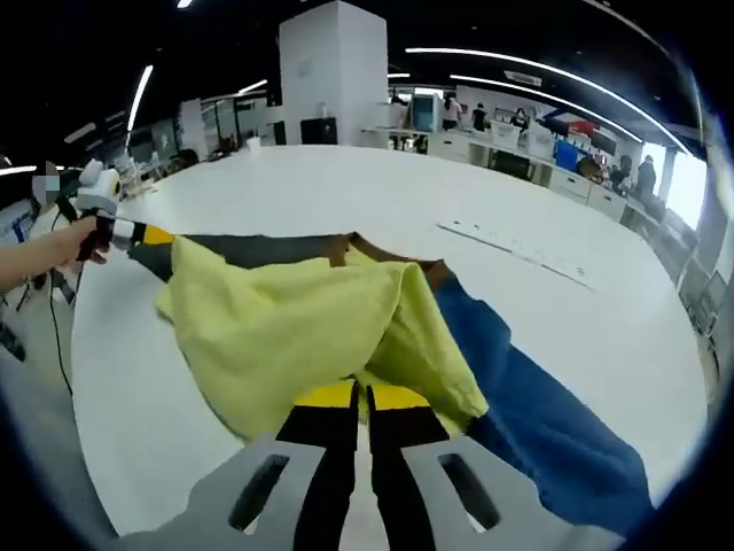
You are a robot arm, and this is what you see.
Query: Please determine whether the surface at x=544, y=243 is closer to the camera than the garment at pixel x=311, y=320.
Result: No
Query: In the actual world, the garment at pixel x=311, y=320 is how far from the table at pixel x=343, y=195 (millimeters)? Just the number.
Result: 393
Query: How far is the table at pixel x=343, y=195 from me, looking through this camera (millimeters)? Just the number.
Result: 477
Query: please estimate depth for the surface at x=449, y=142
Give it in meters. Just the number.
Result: 1.868
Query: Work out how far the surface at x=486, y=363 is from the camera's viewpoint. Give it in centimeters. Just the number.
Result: 16.6
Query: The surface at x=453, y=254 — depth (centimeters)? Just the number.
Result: 30.5
